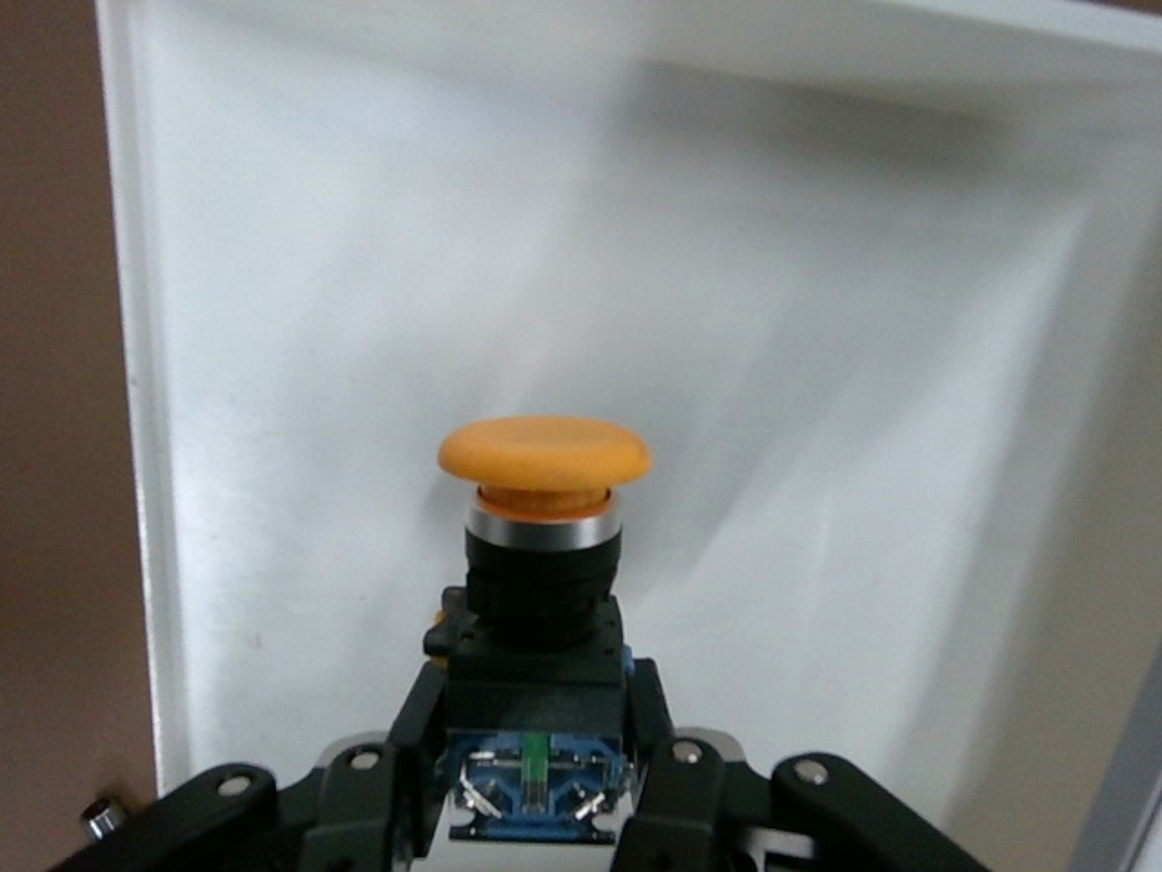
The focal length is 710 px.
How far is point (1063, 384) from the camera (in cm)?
17.6
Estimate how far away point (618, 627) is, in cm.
14.3
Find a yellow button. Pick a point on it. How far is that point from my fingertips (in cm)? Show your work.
Where the fingertips would meet: at (538, 694), depth ≈ 16.4 cm
Yellow button: at (534, 464), depth ≈ 12.8 cm
Ahead = object depth - fingertip depth = 12.8 - 16.4 = -3.6 cm
Right of the fingertips ≈ 0.2 cm
Down from the fingertips ≈ -5.5 cm
Straight-line distance = √(ahead² + right² + down²) = √((-3.6)² + 0.2² + (-5.5)²) = 6.6 cm
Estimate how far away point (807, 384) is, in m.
0.19
